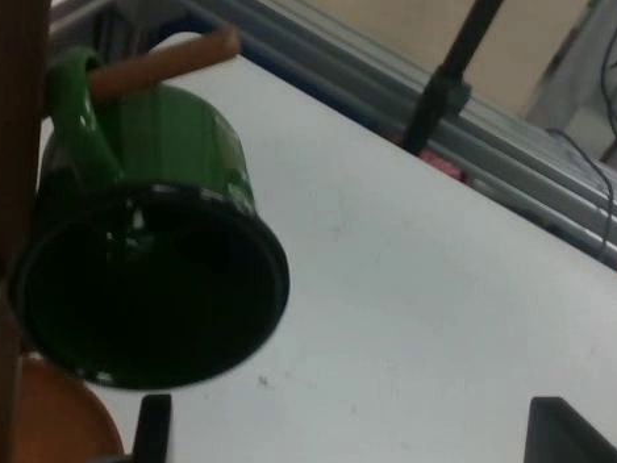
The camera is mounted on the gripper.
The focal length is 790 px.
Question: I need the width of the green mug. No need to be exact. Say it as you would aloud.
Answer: Eight centimetres.

